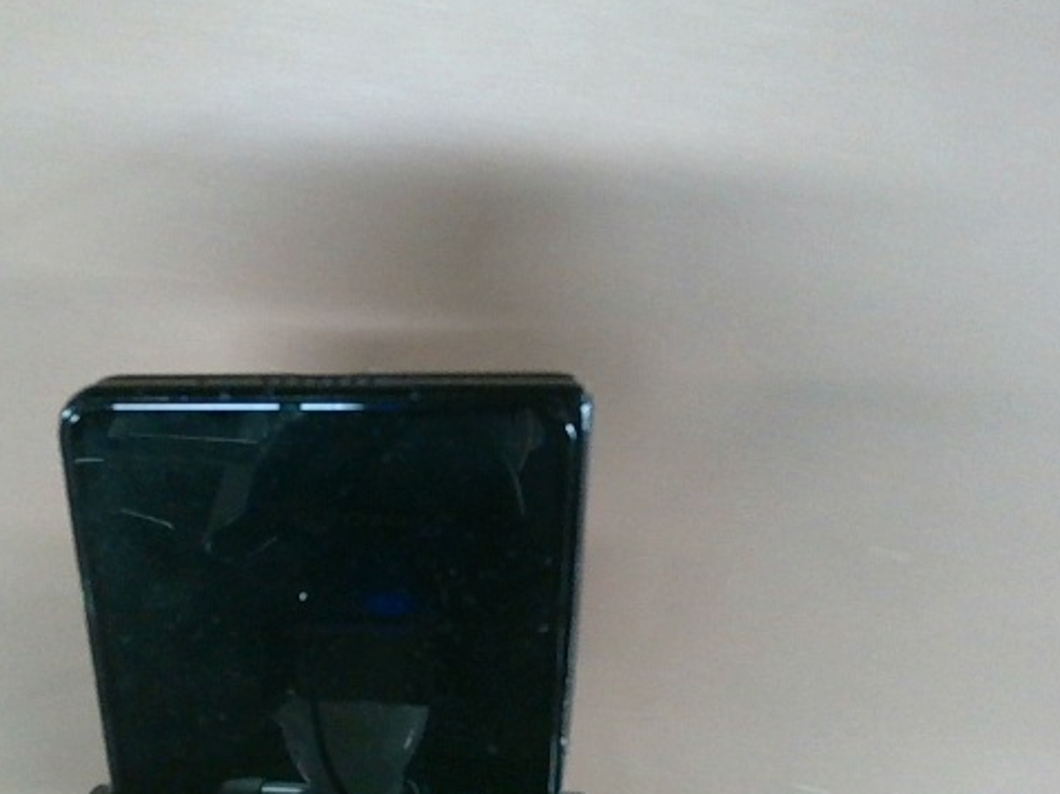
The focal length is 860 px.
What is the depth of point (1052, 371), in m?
0.20
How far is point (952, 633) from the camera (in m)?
0.23
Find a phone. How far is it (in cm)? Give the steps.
Pixel: (327, 564)
Opposite edges: (100, 707), (566, 707)
Apparent span = 566 − 100 = 466 px
True span ≈ 7.2 cm
Depth = focal length × true span / apparent span = 860 × 7.2 / 466 = 13.3 cm
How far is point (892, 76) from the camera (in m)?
0.18
